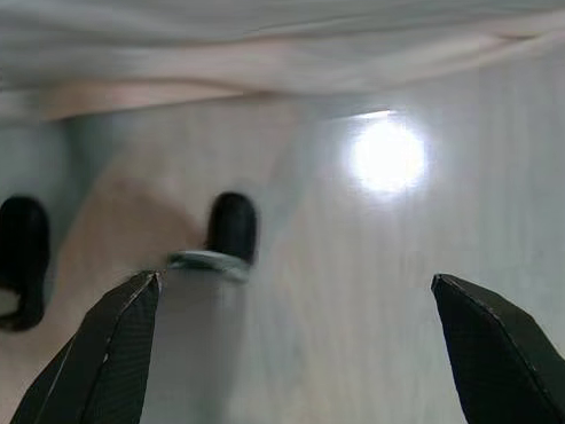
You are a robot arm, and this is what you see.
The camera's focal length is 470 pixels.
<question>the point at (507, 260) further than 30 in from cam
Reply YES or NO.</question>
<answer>NO</answer>
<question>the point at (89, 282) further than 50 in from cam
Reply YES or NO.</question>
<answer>NO</answer>
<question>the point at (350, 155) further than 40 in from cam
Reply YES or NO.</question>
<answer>NO</answer>
